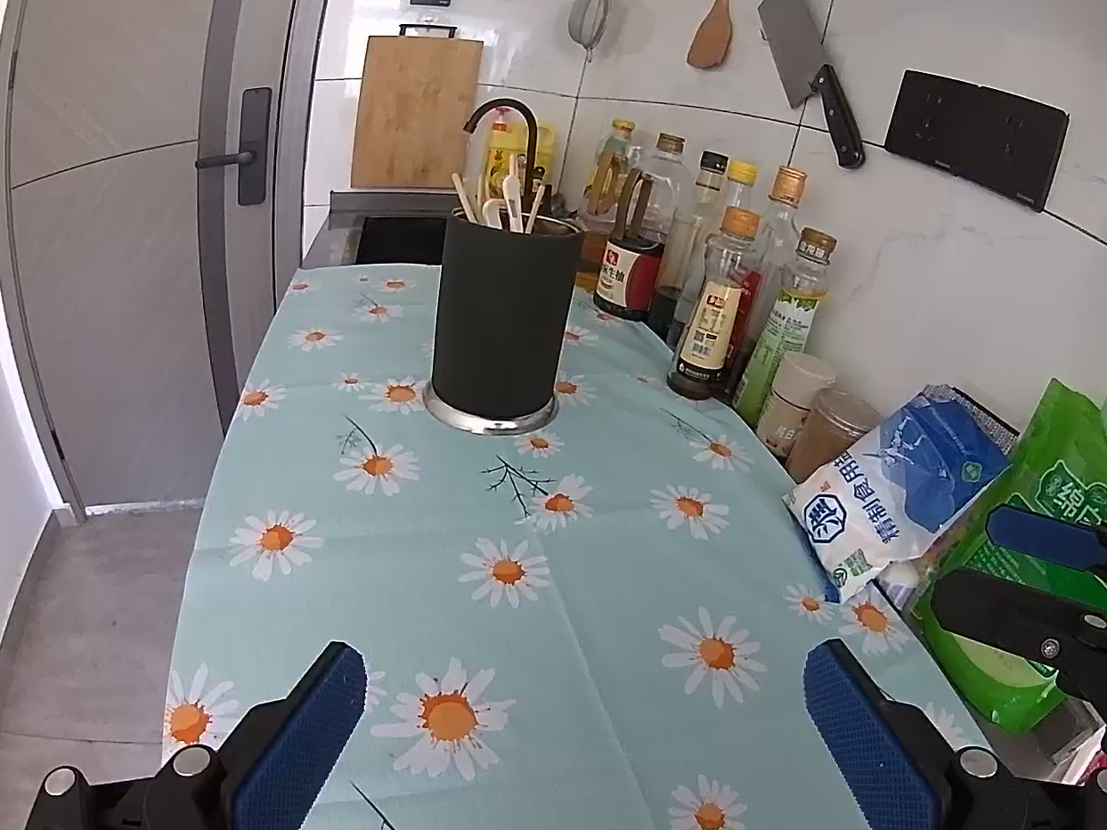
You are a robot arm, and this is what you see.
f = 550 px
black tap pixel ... (x=532, y=141)
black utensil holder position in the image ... (x=500, y=324)
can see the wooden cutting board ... yes
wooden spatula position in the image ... (x=712, y=38)
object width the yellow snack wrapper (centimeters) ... no yellow snack wrapper in view
